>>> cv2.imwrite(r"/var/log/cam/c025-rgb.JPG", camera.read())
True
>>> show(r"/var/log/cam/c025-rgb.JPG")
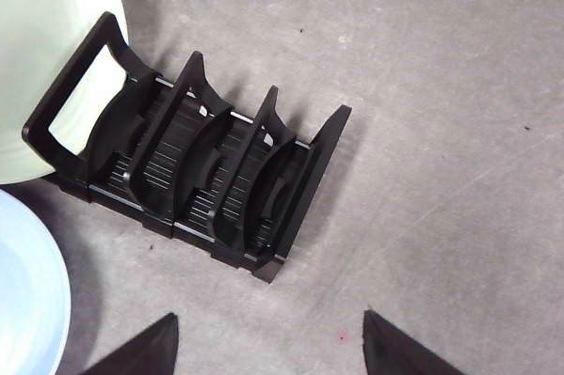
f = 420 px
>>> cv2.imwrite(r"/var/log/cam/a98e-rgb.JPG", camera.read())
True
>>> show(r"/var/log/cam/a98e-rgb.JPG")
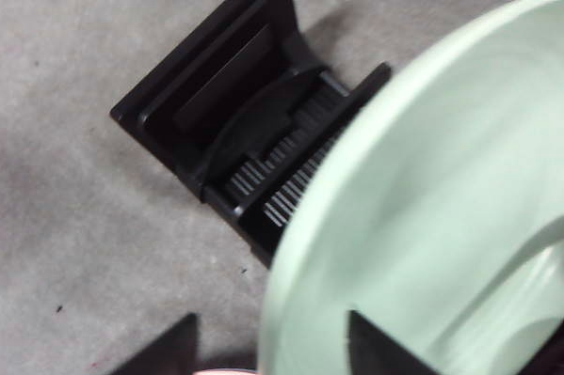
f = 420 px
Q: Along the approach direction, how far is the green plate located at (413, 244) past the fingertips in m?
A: 0.052
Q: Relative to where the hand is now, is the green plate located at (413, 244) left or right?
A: right
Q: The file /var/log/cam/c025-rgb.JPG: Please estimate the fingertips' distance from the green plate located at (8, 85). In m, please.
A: 0.289
